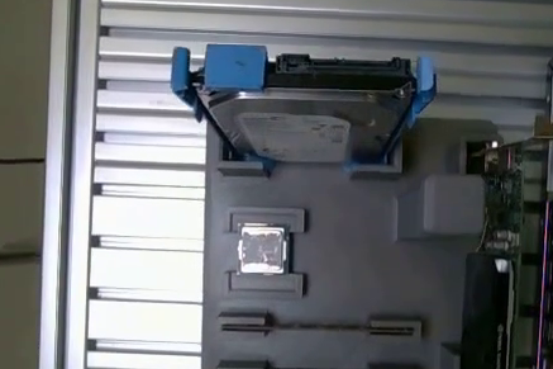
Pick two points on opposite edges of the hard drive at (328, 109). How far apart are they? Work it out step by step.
True size ≈ 11.3 cm
Opposite edges: (183, 99), (415, 115)
Apparent size = √((415 - 183)² + (115 - 99)²) = 233 px
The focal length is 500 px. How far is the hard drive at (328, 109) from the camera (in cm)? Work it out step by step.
Depth = focal length · true size / apparent size = 500 · 11.3 / 233 = 24.2 cm
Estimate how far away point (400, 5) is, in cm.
37.5
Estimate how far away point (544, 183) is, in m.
0.379
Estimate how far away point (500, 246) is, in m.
0.311
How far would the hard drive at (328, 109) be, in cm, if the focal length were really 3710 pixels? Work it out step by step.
Depth = focal length · true size / apparent size = 3710 · 11.3 / 233 = 179.9 cm
